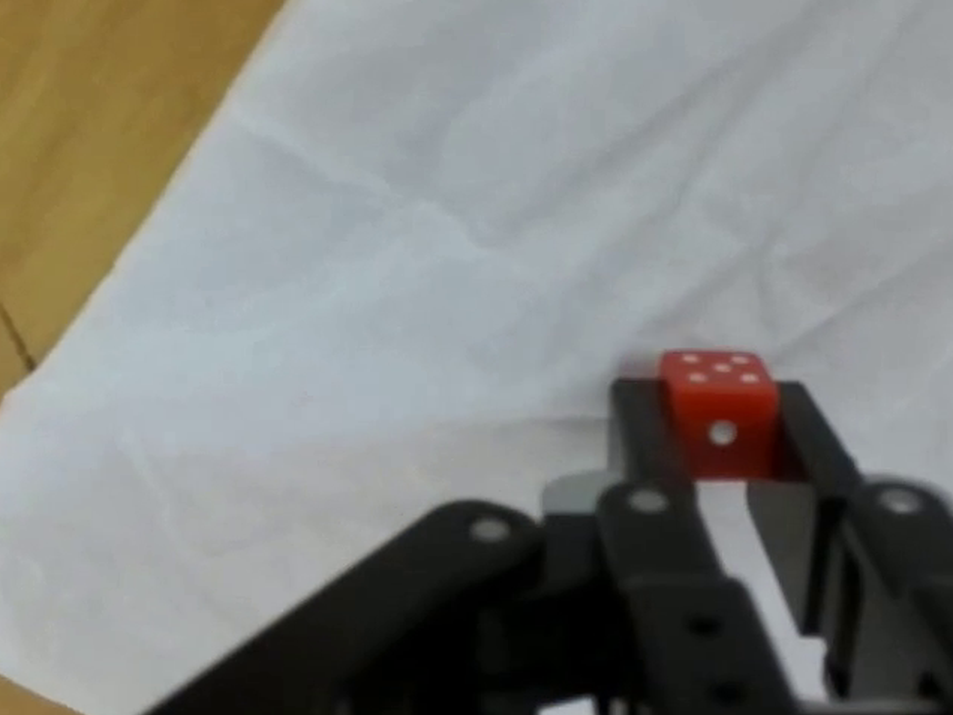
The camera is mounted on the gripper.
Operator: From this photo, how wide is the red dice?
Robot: Approx. 0.015 meters
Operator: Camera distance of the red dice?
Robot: Approx. 0.156 meters
